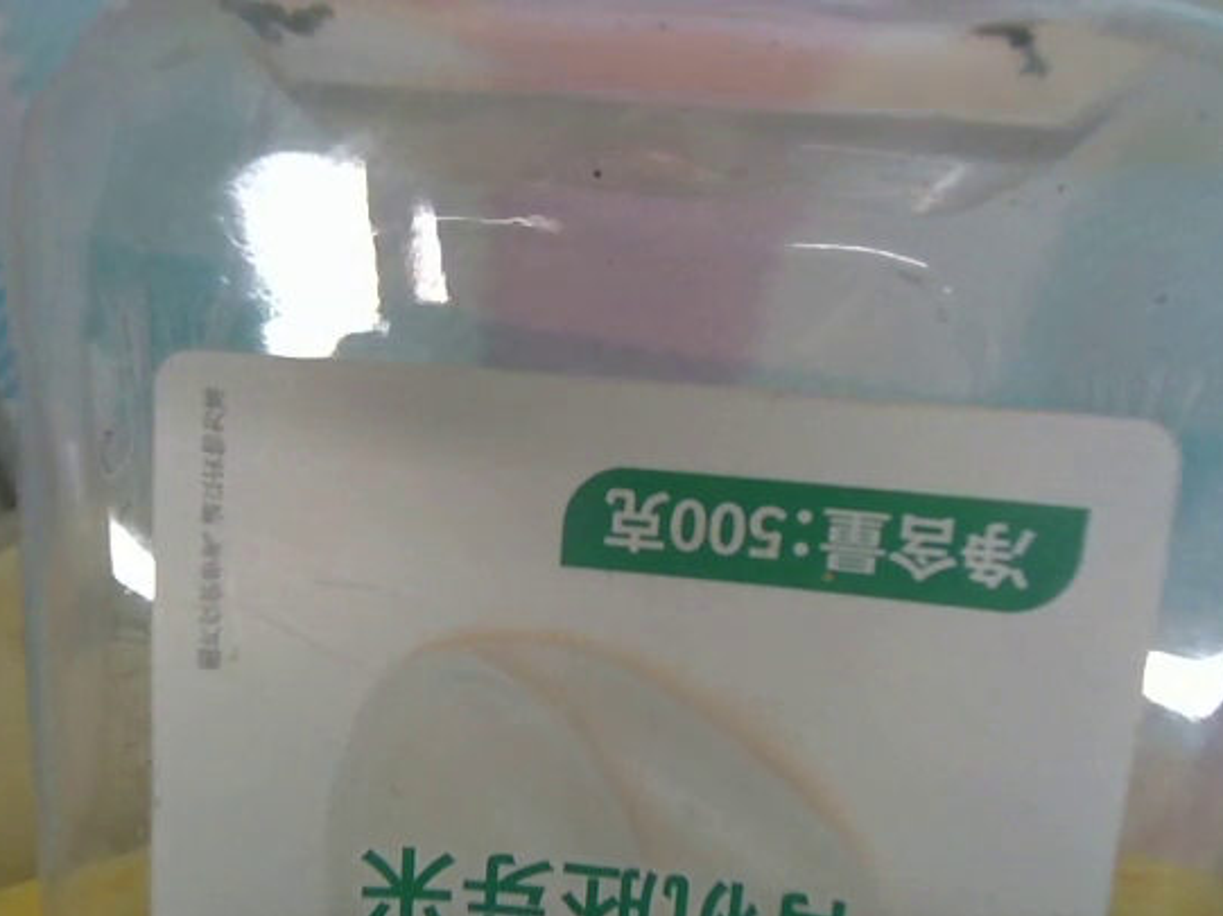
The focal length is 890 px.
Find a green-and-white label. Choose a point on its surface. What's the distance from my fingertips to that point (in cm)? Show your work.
Where the fingertips would meet: at (598, 881), depth: about 9.3 cm
Green-and-white label: at (631, 733), depth: about 7.5 cm
Forward = object depth - fingertip depth = 7.5 - 9.3 = -1.8 cm
Right of the fingertips: about 0.3 cm
Down from the fingertips: about -1.9 cm
Distance = sqrt(forward^2 + right^2 + down^2) = sqrt((-1.8)^2 + 0.3^2 + (-1.9)^2) = 2.6 cm
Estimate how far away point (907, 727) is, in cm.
7.3
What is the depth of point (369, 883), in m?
0.077
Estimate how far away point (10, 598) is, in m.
0.282
